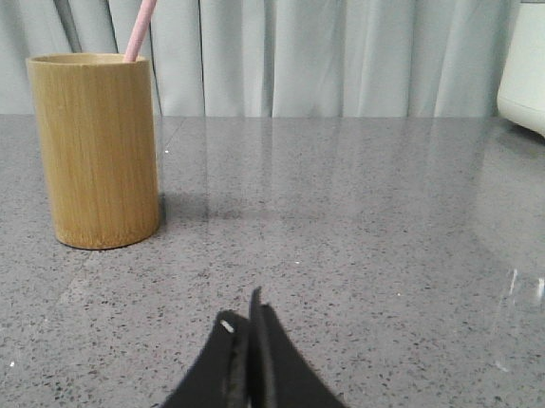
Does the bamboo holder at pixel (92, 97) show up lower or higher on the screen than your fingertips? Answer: Higher.
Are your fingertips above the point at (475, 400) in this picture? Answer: Yep.
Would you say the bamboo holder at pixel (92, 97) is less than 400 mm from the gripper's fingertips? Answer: Yep.
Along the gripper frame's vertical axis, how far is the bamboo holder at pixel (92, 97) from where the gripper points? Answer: Up: 37 mm.
